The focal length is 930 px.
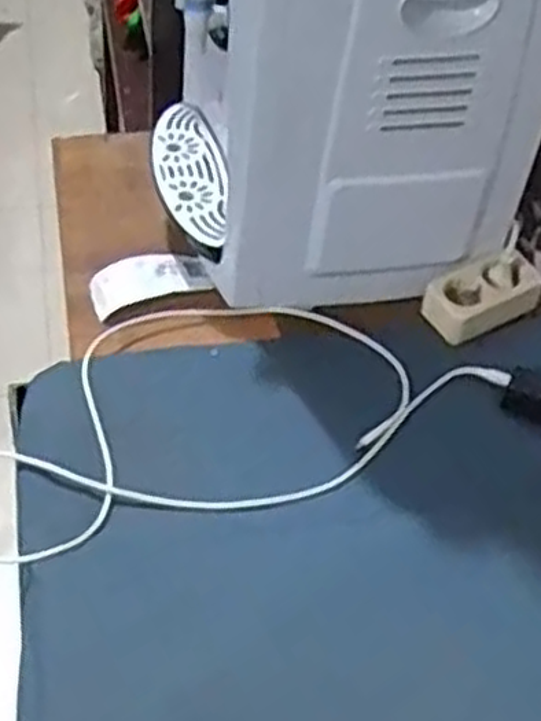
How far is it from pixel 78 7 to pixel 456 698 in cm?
229.7

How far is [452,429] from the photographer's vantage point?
0.82 metres

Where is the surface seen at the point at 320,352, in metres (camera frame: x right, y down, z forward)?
(0.047, -0.008, 0.883)

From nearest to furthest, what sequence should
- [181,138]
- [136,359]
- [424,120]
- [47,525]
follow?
[47,525] < [424,120] < [136,359] < [181,138]

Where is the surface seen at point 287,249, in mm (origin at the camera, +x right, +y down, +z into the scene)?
(15, -105, 873)

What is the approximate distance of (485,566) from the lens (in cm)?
70.3

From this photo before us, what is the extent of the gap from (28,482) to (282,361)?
0.26 m

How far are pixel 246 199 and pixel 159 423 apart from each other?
0.22m

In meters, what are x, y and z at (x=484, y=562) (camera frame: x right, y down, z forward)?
(0.157, 0.149, 0.704)

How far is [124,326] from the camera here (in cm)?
89.6

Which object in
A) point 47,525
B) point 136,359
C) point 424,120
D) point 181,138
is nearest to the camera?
point 47,525

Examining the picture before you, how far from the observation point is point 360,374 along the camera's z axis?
2.826 ft

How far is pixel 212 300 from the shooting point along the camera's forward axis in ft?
3.10

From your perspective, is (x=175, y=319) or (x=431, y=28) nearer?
(x=431, y=28)

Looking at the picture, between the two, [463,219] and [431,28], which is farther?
[463,219]

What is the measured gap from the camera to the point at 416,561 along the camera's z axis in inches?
27.64

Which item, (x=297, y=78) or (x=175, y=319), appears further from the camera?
(x=175, y=319)

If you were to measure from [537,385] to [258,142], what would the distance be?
32.3 cm

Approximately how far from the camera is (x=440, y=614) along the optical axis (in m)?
0.69

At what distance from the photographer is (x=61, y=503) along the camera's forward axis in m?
0.73

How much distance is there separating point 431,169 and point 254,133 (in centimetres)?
16.2

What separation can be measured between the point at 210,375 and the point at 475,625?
0.33 meters

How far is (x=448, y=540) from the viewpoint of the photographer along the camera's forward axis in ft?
2.33
